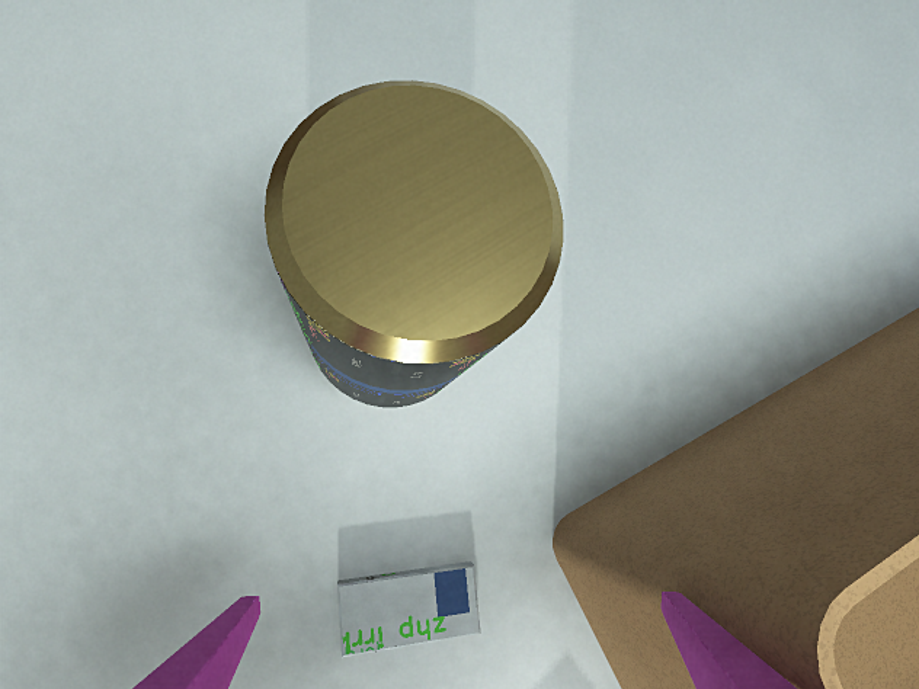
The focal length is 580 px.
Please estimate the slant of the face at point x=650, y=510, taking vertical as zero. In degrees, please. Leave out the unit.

0

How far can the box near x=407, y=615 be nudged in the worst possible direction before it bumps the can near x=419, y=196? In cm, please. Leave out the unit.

6.3

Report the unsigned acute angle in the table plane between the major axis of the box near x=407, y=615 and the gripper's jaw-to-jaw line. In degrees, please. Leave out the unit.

5

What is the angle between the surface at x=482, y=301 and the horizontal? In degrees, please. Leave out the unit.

0

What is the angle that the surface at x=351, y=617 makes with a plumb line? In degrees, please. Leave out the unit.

90

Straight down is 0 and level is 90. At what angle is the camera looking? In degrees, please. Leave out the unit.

15

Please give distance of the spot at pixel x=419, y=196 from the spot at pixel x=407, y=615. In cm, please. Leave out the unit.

16.1

